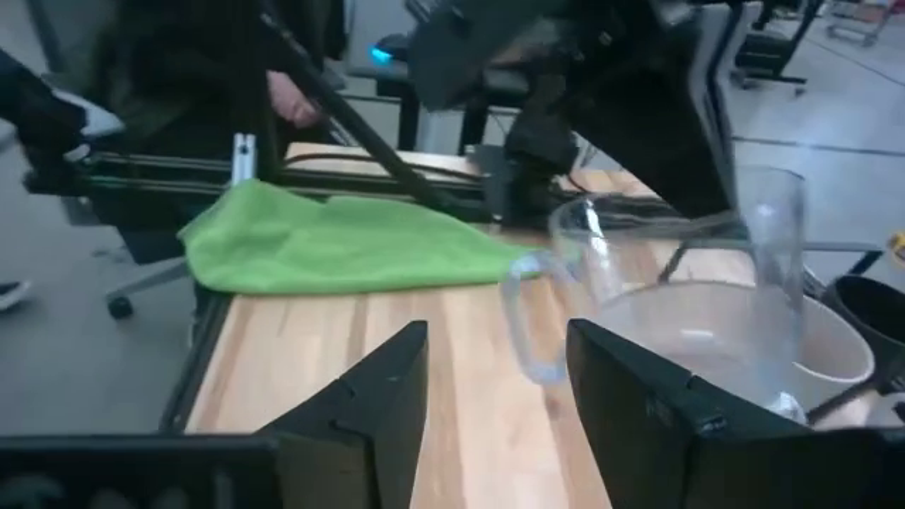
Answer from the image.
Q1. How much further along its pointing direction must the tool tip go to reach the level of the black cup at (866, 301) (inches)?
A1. 9.8 inches

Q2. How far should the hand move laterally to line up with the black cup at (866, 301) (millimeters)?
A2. Right 334 millimeters

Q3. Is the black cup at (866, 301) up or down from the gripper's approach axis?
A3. Down

